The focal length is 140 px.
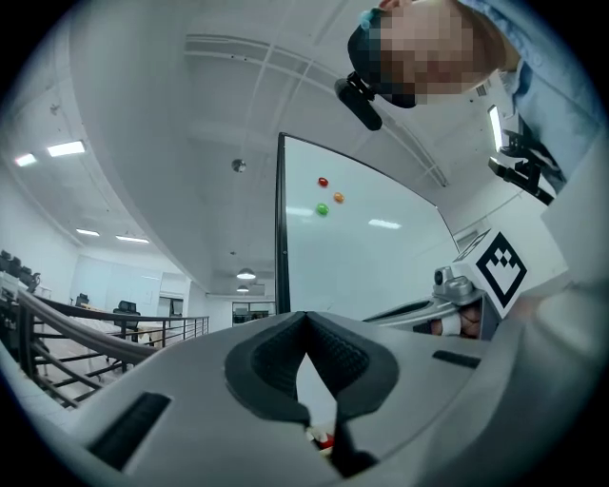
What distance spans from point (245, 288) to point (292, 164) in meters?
5.265

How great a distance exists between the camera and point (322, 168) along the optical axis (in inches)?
15.87

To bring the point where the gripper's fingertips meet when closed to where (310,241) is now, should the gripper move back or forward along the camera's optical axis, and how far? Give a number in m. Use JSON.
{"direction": "forward", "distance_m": 0.157}

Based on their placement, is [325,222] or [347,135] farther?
[347,135]

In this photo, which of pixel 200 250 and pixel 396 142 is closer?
pixel 396 142

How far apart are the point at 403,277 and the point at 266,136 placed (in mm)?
2471

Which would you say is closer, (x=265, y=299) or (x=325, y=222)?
(x=325, y=222)

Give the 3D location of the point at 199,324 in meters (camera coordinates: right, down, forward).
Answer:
(-3.240, 2.484, 3.456)

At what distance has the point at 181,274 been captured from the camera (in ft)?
11.735

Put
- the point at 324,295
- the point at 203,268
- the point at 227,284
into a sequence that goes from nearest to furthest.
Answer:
the point at 324,295
the point at 203,268
the point at 227,284

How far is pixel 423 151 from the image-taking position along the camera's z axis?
2.013m

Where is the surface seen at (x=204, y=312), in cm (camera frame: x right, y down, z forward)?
(-353.1, 240.1, 412.1)

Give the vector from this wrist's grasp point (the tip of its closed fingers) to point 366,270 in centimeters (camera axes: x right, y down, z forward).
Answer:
(12.2, 0.4, 17.8)

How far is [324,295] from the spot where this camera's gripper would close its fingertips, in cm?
12.6

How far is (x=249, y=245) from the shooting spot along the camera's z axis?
3974mm

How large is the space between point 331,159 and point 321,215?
0.287m

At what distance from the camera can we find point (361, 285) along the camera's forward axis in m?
0.265

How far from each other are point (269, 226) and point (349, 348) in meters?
3.740

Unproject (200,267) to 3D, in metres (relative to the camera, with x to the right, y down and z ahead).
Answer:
(-2.906, 0.663, 3.432)

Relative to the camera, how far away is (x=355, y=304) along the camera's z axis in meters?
0.241

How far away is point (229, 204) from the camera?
2848 mm

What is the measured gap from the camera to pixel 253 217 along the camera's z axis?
3.279m

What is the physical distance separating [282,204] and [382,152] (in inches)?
112.46

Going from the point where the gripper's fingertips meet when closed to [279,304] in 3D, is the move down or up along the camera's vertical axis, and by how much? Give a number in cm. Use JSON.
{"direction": "down", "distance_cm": 3.4}

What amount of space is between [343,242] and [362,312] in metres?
0.145

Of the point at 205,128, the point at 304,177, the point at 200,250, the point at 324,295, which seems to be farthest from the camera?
the point at 200,250

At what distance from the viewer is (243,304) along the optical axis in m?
4.914
